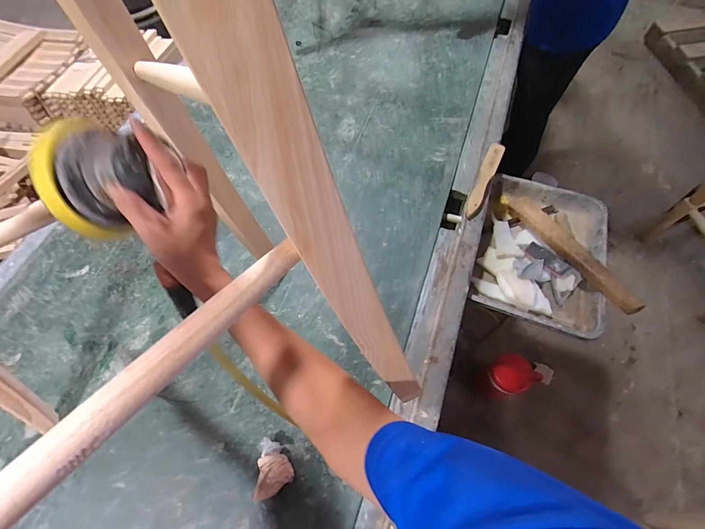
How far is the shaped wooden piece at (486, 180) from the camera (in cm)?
78.2
